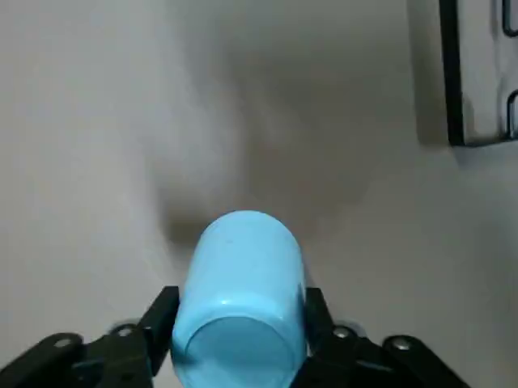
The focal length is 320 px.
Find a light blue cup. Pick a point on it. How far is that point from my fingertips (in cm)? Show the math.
Where the fingertips would meet: at (243, 300), depth ≈ 15.6 cm
Light blue cup: at (238, 331), depth ≈ 11.5 cm
Forward = object depth - fingertip depth = 11.5 - 15.6 = -4.1 cm
Right of the fingertips ≈ 0.0 cm
Down from the fingertips ≈ -0.2 cm
Straight-line distance = sqrt(forward^2 + right^2 + down^2) = sqrt((-4.1)^2 + 0.0^2 + (-0.2)^2) = 4.1 cm
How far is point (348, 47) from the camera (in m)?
0.174
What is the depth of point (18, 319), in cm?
21.3
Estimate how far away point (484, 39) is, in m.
0.172
